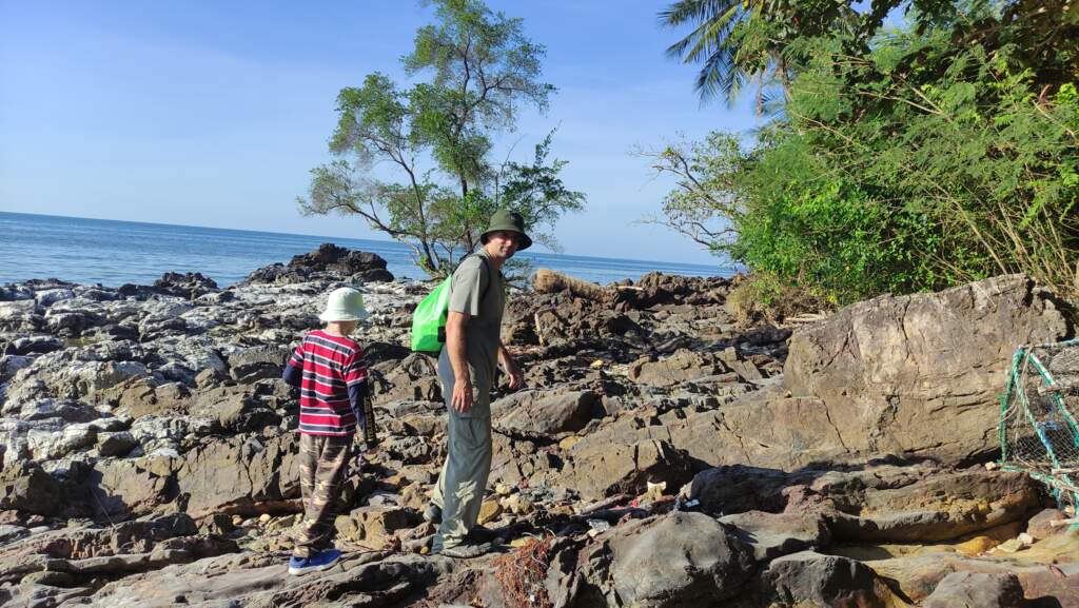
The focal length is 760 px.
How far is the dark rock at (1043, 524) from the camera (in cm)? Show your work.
Edges: (1027, 526), (1066, 525)
Physical size ≈ 23.2 cm
Size in the image = √((1066 - 1027)² + (526 - 525)²) = 39 px
Distance = focal length × physical size / size in the image = 760 × 23.2 / 39 = 452.1 cm
